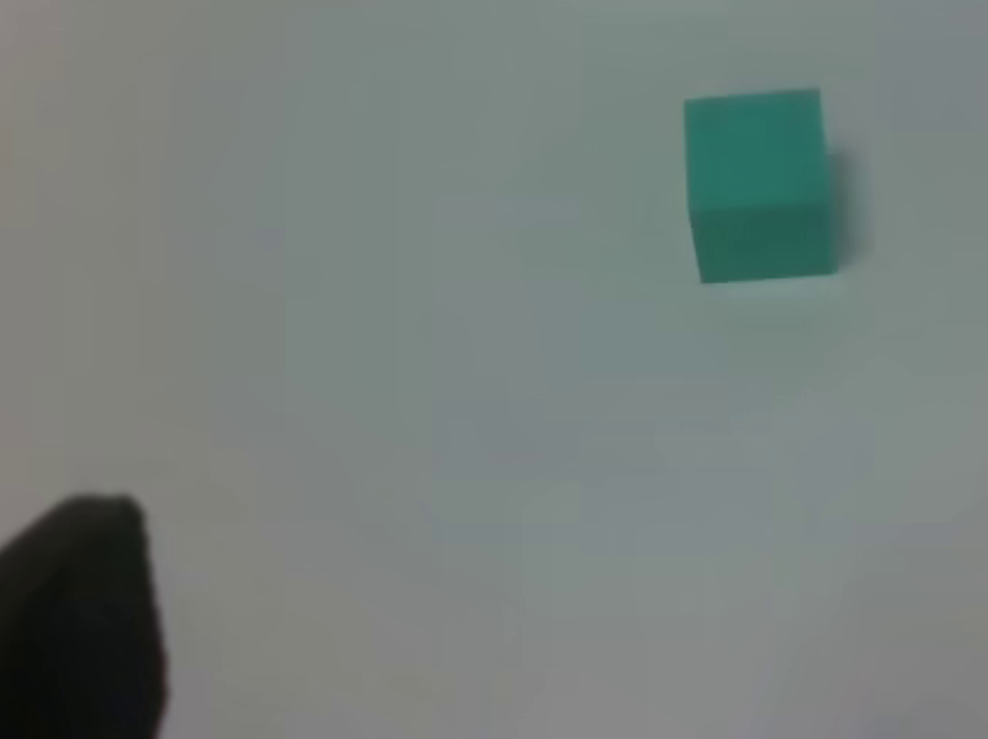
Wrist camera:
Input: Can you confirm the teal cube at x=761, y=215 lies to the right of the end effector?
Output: Yes.
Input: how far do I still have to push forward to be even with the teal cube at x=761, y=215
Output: 25.8 centimeters.
